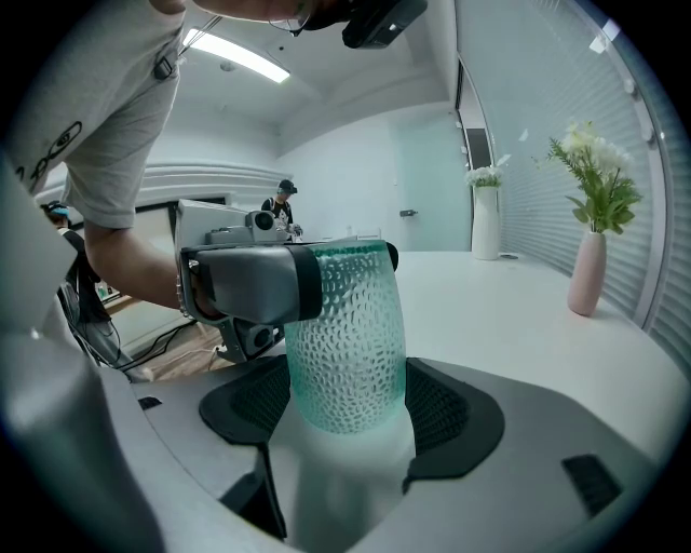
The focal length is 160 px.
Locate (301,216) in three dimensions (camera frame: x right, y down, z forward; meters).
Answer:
(-0.768, -1.102, 2.727)

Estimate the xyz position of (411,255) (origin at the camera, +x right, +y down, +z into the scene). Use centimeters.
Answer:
(27.3, -9.6, 63.6)

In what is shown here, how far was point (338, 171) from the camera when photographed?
2.157 m

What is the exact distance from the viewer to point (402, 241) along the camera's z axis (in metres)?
2.104

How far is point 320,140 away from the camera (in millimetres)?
2103

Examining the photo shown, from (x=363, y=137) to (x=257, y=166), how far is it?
5.256 ft

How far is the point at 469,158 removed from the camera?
1351 mm

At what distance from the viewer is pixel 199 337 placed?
1.480 m

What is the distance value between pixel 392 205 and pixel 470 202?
0.970m

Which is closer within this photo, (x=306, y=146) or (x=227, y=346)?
(x=227, y=346)

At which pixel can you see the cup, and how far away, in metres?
(347,347), 0.070 metres

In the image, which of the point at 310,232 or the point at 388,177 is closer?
the point at 388,177

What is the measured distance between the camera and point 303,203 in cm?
261.3

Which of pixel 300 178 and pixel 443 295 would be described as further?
pixel 300 178

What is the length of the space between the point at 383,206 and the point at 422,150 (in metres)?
0.876

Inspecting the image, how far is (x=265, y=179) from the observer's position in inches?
94.63

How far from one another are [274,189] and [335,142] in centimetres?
146.8

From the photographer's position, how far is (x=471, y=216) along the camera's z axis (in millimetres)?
1592

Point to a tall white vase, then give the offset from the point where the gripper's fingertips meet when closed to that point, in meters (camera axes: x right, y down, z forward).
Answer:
(487, 221), offset (0.460, -0.234, 0.299)
